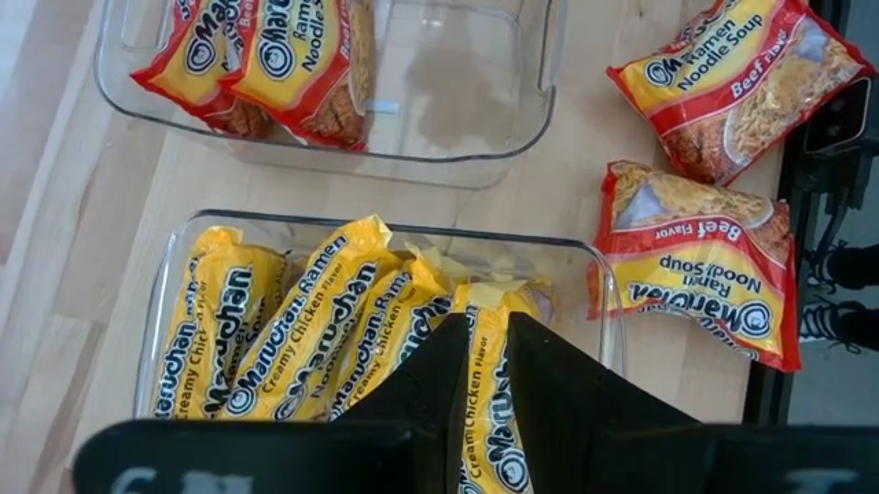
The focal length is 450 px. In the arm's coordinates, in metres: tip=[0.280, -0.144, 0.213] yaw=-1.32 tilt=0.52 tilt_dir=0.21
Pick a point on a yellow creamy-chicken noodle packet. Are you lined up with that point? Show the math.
Yellow creamy-chicken noodle packet: at (484, 400)
Going straight down, the gripper lands at: (452, 327)
Offset right in the picture ≈ 0.012 m
Offset up in the picture ≈ -0.036 m
Picture right, in the arm's axes = (cos(yaw), sin(yaw)) = (cos(-1.32), sin(-1.32)) = (0.248, -0.969)
Picture up, in the arm's axes = (-sin(yaw), cos(yaw)) = (0.969, 0.248)
Move = offset right × picture right + offset up × picture up = 0.012 × (0.248, -0.969) + (-0.036) × (0.969, 0.248) = (-0.032, -0.021) m
Goal = tip + move = (0.280, -0.144) + (-0.032, -0.021) = (0.248, -0.165) m
Distance to move = √((-0.032)² + (-0.021)²) = 0.038 m
Lined up (within 0.02 m)? 0.038 ≥ 0.02, so no
